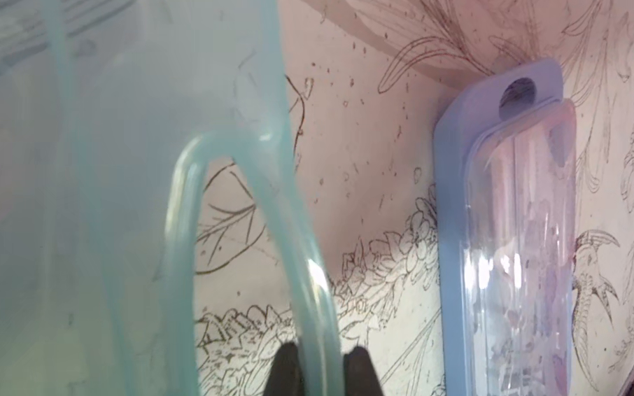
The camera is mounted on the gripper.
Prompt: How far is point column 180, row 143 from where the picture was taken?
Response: The image puts point column 180, row 143 at a depth of 0.127 metres.

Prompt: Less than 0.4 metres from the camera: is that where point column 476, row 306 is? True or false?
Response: true

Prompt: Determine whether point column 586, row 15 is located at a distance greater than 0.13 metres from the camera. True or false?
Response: true

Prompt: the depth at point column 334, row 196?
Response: The estimated depth of point column 334, row 196 from the camera is 0.169 metres.

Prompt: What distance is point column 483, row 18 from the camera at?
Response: Point column 483, row 18 appears at a camera distance of 0.212 metres.

